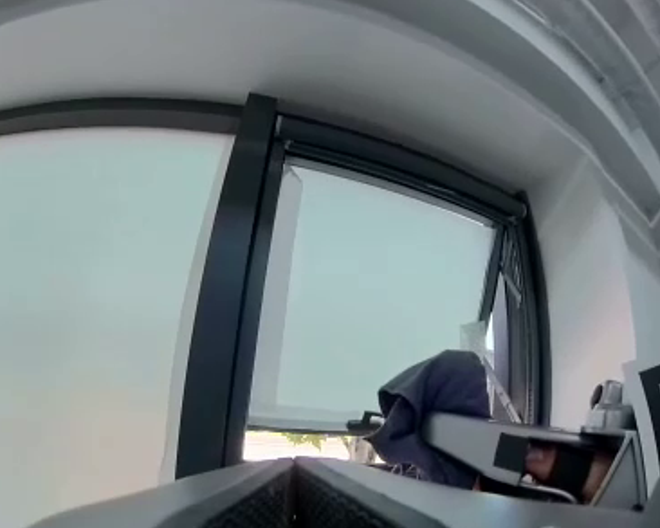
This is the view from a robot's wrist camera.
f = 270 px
In the real scene, the spot at pixel [453, 408] and the spot at pixel [385, 116] are separated by 76.7 cm, point to point.
The spot at pixel [513, 256] is at a depth of 87.7 cm.
Along the camera's viewing axis, the spot at pixel [440, 128] is 75.1 cm out.
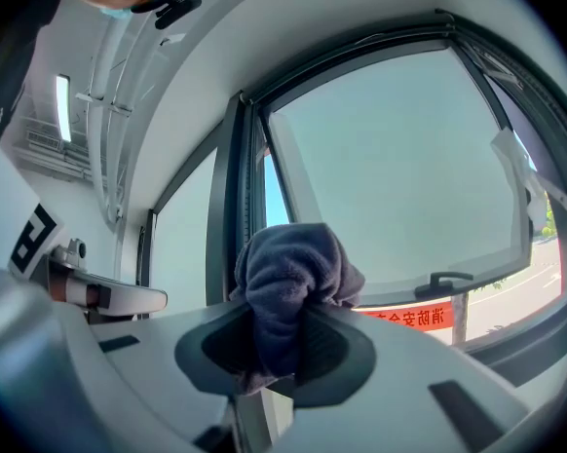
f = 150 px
In the real scene, the spot at pixel [317, 246] and the spot at pixel [146, 171] are separated by 131.0 cm, point to point.
The spot at pixel [325, 187] is at a depth of 45.7 cm.
Along the camera's viewing axis, the spot at pixel [146, 171] is 80.0 cm out.
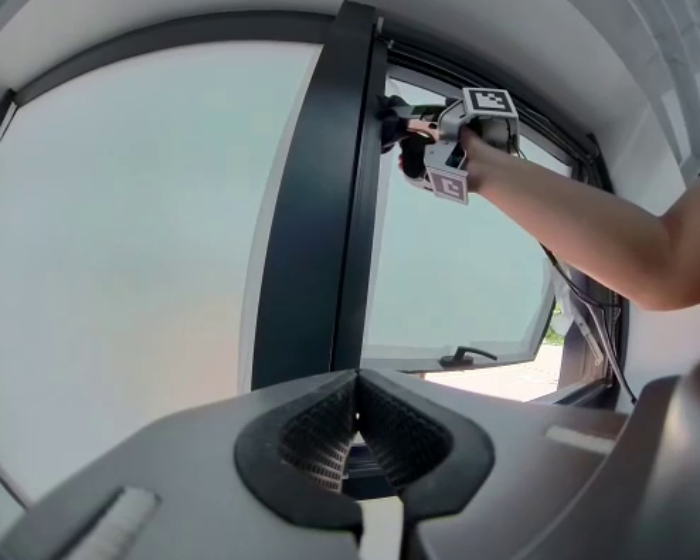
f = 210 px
In the real scene, the spot at pixel [213, 274] and the spot at pixel [421, 406] are separated by 40.6 cm, point to point.
The spot at pixel [252, 345] is at a depth of 19.6 cm.
Along the camera's viewing axis, the spot at pixel [335, 244] is 21.6 cm out.
